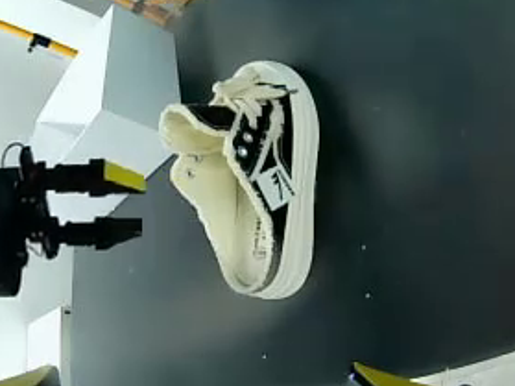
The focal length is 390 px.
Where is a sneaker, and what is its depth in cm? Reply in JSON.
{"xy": [246, 146], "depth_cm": 33.5}
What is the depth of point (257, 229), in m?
0.375
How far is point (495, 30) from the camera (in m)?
0.232
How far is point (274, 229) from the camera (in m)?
0.331
